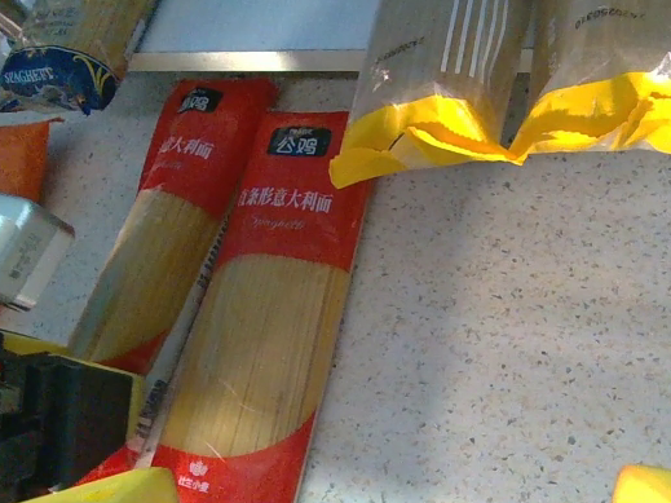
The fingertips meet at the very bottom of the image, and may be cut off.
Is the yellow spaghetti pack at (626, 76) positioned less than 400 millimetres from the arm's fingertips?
yes

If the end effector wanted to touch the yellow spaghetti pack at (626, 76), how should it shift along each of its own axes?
86 millimetres right, then 66 millimetres up, then 133 millimetres forward

